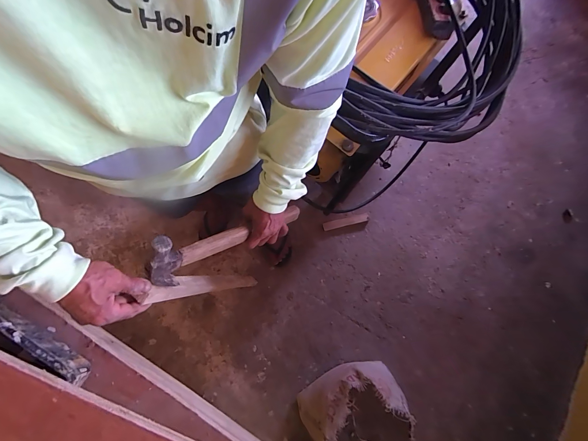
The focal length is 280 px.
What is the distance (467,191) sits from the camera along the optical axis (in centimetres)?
129.4

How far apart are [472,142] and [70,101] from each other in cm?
145.8

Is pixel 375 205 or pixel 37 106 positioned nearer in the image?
pixel 37 106

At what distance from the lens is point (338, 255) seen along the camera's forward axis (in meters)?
1.203

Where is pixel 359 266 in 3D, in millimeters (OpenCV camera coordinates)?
(281, 199, 1191)

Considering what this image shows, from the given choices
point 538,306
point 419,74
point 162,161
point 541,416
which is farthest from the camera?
point 538,306

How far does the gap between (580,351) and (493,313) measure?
316 millimetres

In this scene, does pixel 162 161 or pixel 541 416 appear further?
pixel 541 416

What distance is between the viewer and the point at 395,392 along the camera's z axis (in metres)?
0.884

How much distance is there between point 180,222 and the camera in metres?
1.200

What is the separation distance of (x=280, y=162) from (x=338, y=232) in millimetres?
820

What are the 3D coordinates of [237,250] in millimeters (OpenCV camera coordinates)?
(-243, 131, 1197)

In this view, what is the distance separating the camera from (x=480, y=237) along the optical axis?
4.070ft

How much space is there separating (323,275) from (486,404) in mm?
771

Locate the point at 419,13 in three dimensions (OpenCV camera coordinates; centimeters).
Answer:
(32.2, -53.2, 71.1)

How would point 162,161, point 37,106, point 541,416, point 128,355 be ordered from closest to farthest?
point 37,106 < point 162,161 < point 128,355 < point 541,416

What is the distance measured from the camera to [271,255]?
1144 mm

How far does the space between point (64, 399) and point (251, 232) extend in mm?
342

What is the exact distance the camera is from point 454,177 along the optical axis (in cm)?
132.9

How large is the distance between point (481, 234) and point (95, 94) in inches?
56.98

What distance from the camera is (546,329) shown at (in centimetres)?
111.9

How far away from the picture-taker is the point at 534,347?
3.562ft

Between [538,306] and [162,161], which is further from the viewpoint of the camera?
[538,306]
